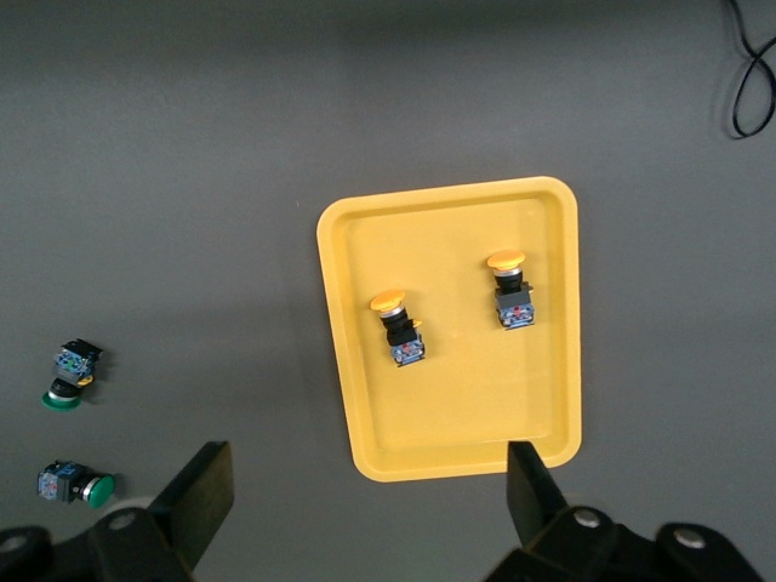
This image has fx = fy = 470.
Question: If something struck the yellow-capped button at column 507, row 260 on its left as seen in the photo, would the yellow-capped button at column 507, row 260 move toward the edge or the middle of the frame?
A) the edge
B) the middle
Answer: A) the edge

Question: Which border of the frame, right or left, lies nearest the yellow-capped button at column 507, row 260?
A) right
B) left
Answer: A) right

